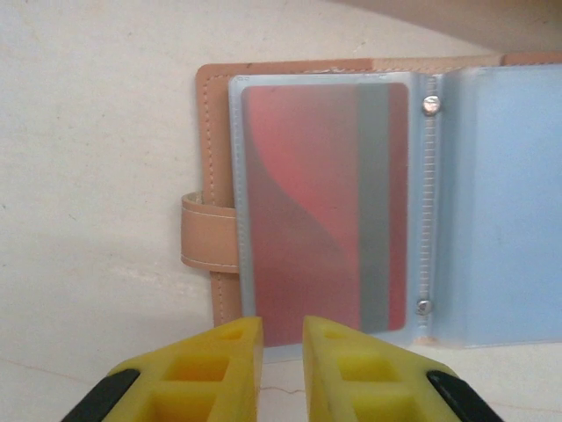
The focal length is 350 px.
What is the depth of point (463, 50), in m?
0.117
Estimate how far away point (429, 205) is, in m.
0.121
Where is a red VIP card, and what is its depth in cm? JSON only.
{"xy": [327, 145], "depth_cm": 11.0}
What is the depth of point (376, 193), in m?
0.115
